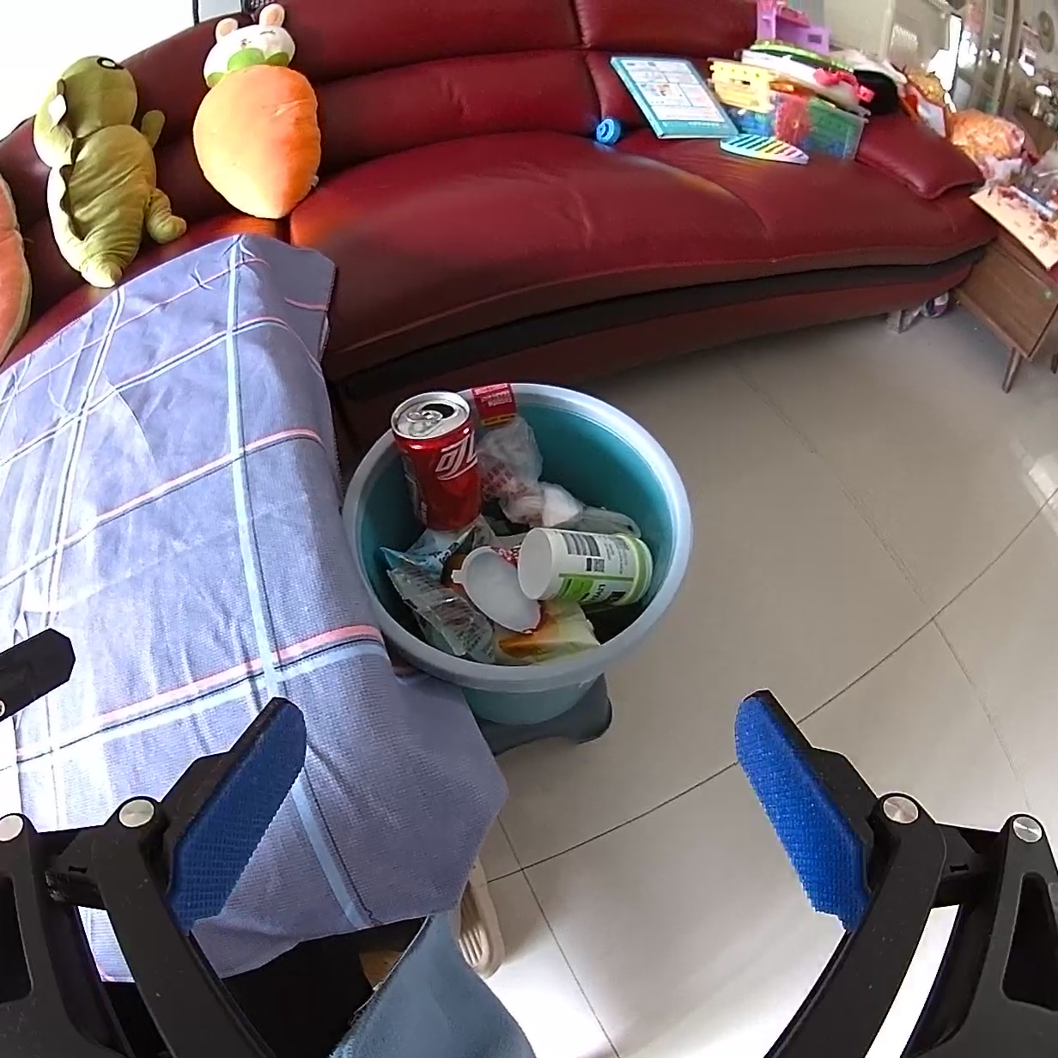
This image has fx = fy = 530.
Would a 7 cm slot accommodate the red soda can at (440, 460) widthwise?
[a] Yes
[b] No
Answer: [a] Yes
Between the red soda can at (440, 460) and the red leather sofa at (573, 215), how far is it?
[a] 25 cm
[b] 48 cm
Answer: [b] 48 cm
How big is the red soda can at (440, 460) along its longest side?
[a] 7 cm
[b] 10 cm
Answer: [b] 10 cm
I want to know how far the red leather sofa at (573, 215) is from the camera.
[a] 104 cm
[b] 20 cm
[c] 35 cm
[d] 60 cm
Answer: [d] 60 cm
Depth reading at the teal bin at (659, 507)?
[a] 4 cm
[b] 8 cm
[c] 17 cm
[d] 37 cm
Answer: [d] 37 cm
